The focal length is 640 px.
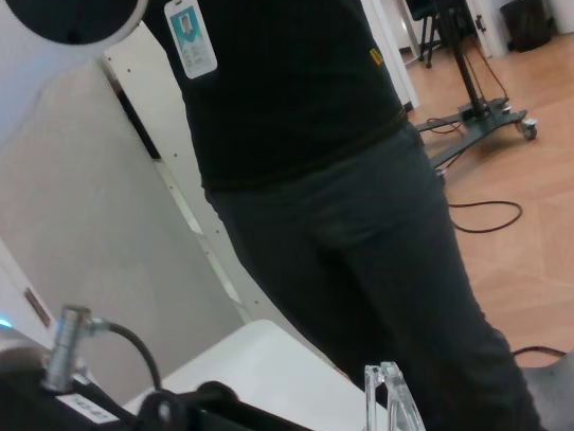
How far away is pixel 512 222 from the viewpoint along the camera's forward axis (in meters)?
2.227

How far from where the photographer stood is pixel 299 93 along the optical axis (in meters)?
0.809

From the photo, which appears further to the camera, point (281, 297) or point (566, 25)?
point (566, 25)

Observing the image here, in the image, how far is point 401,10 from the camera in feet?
15.578

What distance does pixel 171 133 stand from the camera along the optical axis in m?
1.650

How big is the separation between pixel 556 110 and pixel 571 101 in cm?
9.8

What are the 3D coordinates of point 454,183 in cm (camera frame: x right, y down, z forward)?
(71.2, -13.5, 275.6)

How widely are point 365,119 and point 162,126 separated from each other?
91.2 centimetres

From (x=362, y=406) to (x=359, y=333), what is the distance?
497 millimetres

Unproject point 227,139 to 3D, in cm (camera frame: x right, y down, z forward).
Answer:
(-8.1, -10.3, 87.0)

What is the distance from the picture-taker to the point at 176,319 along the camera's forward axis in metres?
1.717

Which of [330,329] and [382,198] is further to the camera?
[330,329]

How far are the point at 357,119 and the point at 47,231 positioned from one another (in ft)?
3.201

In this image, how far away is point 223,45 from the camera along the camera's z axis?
2.564 feet

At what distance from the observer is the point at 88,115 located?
1.603 m

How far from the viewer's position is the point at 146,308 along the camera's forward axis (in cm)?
167.2

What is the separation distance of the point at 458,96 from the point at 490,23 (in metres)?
0.804

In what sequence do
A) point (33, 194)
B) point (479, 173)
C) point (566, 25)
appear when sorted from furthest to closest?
point (566, 25)
point (479, 173)
point (33, 194)

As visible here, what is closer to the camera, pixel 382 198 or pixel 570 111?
pixel 382 198

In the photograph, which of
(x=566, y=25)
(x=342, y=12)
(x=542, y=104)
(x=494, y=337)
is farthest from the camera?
(x=566, y=25)

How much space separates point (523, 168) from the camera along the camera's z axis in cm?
258.4

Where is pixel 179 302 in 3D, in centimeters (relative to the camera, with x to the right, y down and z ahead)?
(-28.8, 23.3, 172.1)

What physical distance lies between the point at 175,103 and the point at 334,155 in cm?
86.9
